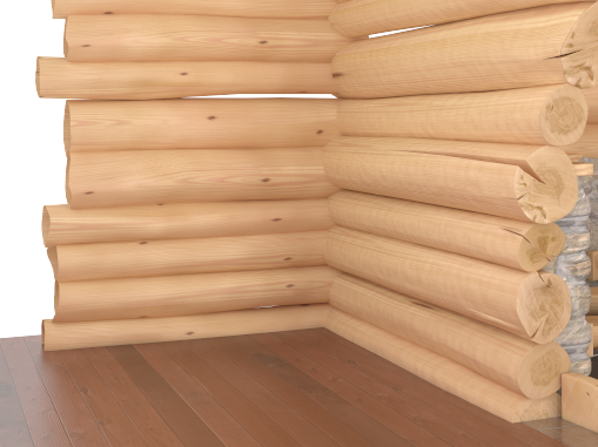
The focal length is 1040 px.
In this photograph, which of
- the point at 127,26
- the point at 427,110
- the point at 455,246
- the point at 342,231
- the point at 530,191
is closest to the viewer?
the point at 530,191

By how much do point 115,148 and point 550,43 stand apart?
12.9ft

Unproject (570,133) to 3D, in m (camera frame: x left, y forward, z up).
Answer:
(-1.58, 5.99, 0.52)

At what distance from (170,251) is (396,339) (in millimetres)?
2013

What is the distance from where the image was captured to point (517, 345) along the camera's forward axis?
6289mm

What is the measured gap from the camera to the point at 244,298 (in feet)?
28.8

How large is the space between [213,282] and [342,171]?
1.42 m

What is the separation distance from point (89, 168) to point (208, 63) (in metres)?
1.29

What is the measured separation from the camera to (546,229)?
6.13 meters

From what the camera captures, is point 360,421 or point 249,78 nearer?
point 360,421

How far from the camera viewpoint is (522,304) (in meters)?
6.04

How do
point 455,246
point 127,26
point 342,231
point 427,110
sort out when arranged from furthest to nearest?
point 342,231
point 127,26
point 427,110
point 455,246

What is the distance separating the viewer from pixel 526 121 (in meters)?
6.03

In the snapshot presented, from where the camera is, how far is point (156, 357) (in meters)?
8.04

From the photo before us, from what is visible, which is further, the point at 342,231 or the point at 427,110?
the point at 342,231

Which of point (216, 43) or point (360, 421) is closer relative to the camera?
point (360, 421)

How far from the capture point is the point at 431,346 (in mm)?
7268

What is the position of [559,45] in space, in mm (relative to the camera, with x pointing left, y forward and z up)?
(-1444, 5678, 987)

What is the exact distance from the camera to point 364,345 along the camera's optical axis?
323 inches

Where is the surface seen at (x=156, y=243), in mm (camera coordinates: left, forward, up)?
(1155, 8546, -158)

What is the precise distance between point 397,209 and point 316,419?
1962 millimetres

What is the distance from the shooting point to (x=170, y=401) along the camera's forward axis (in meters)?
6.80

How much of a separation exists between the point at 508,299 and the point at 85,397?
111 inches
